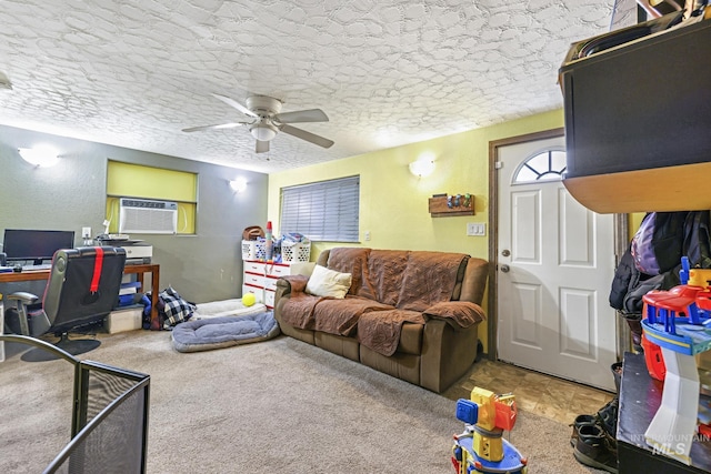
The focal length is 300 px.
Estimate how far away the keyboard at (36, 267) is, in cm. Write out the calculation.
Edge pixels: (21, 270), (51, 266)
True size ≈ 30.8 cm
Size in the image = √((51 - 21)² + (270 - 266)²) = 30 px
Distance from the camera = focal length × true size / size in the image = 300 × 30.8 / 30 = 308.0 cm
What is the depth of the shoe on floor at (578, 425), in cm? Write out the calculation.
Edge pixels: (595, 416), (570, 442)
True size ≈ 20.0 cm
Size in the image = √((595 - 570)² + (442 - 416)²) = 36 px
Distance from the camera = focal length × true size / size in the image = 300 × 20.0 / 36 = 166.7 cm
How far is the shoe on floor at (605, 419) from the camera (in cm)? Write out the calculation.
Edge pixels: (617, 396), (615, 438)
True size ≈ 22.7 cm
Size in the image = √((617 - 615)² + (438 - 396)²) = 42 px
Distance from the camera = focal length × true size / size in the image = 300 × 22.7 / 42 = 162.1 cm
